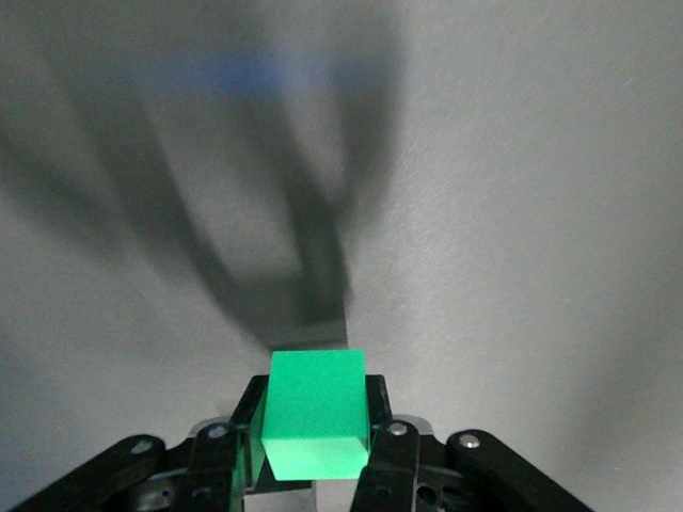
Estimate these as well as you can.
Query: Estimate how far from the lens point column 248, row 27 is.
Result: roughly 4.1 in
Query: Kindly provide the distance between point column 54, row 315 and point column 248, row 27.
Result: roughly 5.1 in
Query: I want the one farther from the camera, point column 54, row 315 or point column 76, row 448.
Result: point column 76, row 448
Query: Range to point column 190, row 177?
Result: roughly 5.1 in
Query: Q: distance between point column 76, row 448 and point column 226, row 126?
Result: roughly 7.8 in
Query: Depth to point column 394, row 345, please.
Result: roughly 7.3 in
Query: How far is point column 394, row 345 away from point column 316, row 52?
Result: roughly 4.9 in
